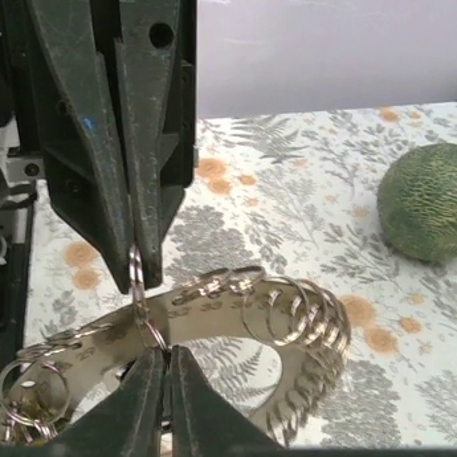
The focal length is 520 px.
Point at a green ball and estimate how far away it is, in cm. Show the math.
Position in the image: (440, 195)
Endpoints: (441, 143), (441, 262)
Apparent size = 262 − 143 = 119 px
Actual size ≈ 12.0 cm
Depth = focal length × actual size / apparent size = 520 × 12.0 / 119 = 52.4 cm
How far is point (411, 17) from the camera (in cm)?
75.3
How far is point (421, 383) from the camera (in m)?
0.477
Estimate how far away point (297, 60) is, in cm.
78.0
